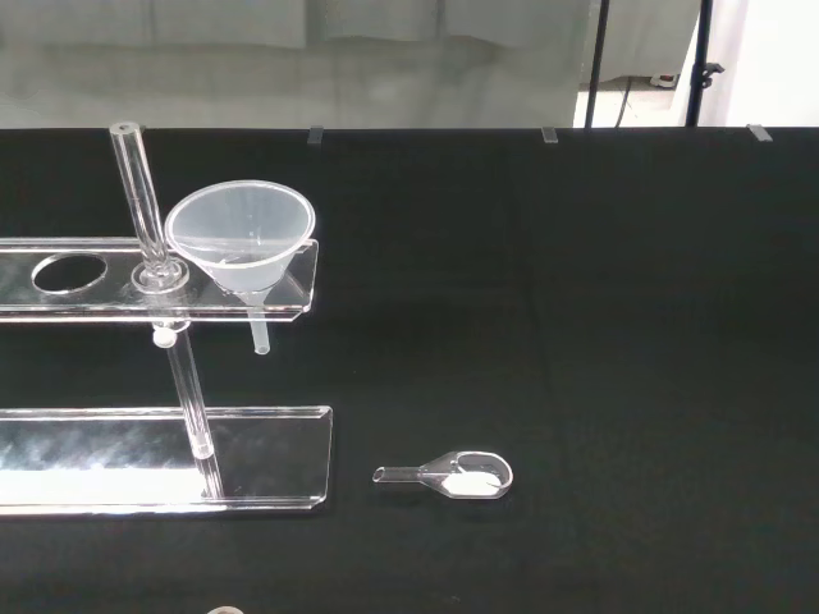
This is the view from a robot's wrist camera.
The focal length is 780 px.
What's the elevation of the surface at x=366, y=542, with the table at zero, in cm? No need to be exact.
0
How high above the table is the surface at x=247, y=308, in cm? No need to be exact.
18
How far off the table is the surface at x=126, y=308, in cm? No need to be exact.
18
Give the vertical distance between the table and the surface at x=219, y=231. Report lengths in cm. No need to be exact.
20
